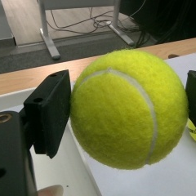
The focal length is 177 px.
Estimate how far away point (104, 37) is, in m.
1.965
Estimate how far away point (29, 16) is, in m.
2.042
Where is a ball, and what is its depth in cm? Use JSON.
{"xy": [123, 106], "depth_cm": 8.3}
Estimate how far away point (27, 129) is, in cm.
7.5
